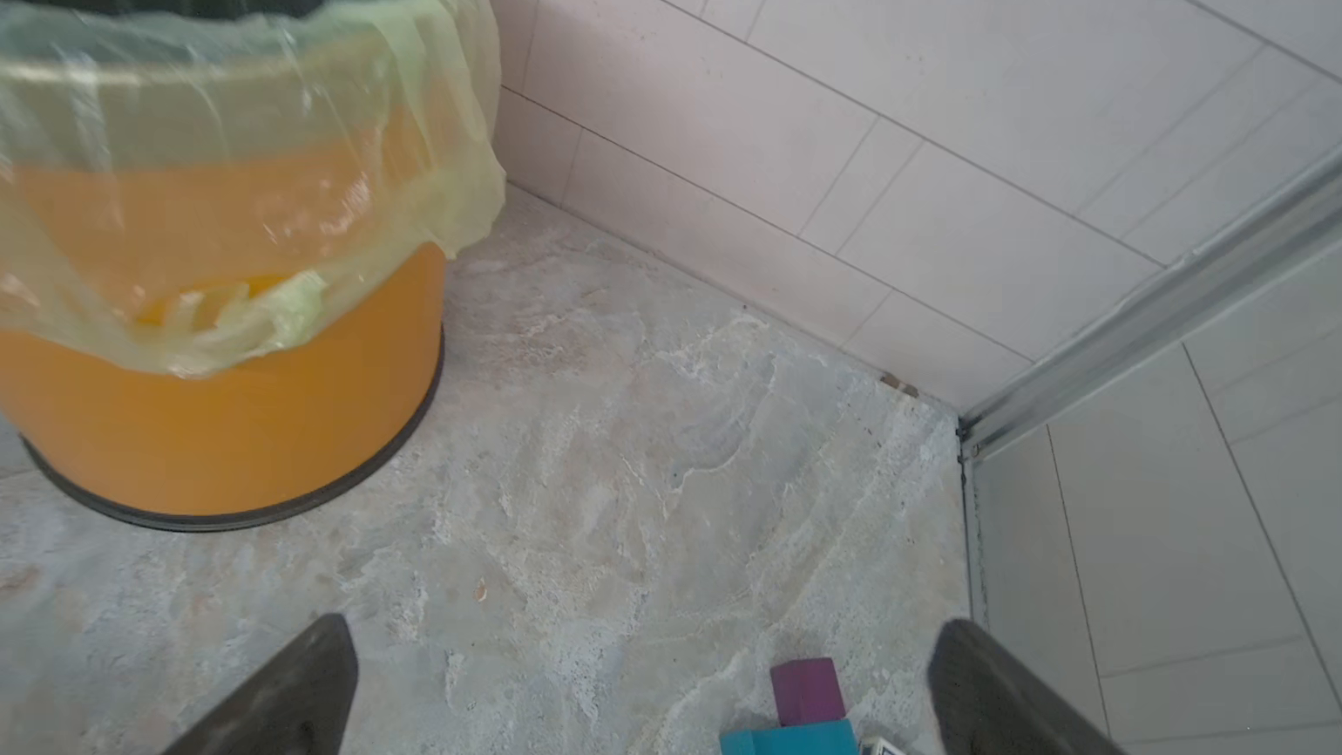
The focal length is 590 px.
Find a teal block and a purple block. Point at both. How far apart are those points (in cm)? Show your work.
Teal block: pixel (788, 751), depth ≈ 33.9 cm
Purple block: pixel (803, 690), depth ≈ 35.4 cm
Gap in the image plane ≈ 2.7 cm
Depth gap = 35.4 - 33.9 = 1.5 cm
Total distance = sqrt(gap in the image plane^2 + depth gap^2) = sqrt(2.7^2 + 1.5^2) = 3.1 cm
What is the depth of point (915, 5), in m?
0.40
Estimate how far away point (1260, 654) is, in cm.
28.4
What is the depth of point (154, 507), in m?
0.31
